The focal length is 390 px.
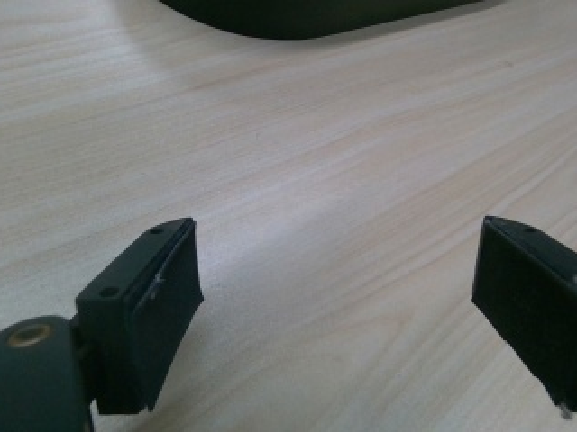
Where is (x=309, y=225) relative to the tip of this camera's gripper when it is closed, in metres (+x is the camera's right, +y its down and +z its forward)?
(-0.005, -0.004, 0.037)

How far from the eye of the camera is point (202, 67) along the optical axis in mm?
171

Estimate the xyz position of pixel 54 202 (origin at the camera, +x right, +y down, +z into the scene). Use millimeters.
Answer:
(-77, -4, 130)

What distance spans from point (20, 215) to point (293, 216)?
0.090m

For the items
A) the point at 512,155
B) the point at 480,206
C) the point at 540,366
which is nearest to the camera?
the point at 540,366

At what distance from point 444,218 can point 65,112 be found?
157mm

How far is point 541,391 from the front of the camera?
14.4 cm

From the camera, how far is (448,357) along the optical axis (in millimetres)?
141

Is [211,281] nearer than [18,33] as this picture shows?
Yes

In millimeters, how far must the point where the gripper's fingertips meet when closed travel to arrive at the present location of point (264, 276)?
35

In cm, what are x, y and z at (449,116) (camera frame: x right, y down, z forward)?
(8.3, -5.2, 19.9)

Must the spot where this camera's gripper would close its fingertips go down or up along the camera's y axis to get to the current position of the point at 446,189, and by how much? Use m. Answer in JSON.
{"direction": "up", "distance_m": 0.020}

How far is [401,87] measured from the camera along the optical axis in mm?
199

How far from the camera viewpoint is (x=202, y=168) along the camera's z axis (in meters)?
0.150

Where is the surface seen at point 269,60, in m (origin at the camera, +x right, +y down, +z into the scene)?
(-0.009, -0.073, 0.183)

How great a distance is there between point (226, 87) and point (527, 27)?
0.731 ft

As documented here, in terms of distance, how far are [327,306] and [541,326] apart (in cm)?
7.4

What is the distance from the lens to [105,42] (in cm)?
16.3

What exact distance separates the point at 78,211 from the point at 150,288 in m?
0.074

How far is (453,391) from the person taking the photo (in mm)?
136

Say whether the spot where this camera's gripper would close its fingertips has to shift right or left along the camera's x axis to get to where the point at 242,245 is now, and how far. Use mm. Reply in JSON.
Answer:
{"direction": "left", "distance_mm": 29}

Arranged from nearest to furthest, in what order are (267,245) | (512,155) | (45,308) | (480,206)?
(45,308) → (267,245) → (480,206) → (512,155)

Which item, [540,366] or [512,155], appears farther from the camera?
[512,155]

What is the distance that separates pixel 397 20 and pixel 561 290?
20.0 cm

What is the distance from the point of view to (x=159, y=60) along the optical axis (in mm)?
166

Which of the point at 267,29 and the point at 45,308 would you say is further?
the point at 267,29

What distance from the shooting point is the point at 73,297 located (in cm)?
11.9
